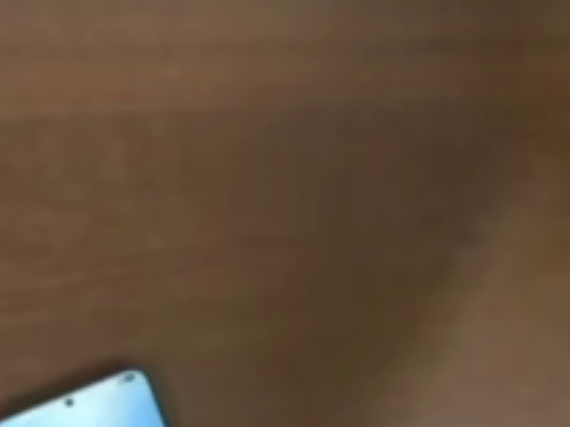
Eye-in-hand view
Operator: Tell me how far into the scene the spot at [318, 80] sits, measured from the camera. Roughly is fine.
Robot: 55 cm
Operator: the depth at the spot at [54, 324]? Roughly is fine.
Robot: 45 cm
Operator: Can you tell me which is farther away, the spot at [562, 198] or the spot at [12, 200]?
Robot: the spot at [562, 198]
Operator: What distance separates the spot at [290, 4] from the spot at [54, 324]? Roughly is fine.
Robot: 24 cm
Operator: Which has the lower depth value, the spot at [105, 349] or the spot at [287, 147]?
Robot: the spot at [105, 349]
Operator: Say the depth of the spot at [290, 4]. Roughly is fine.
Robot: 56 cm
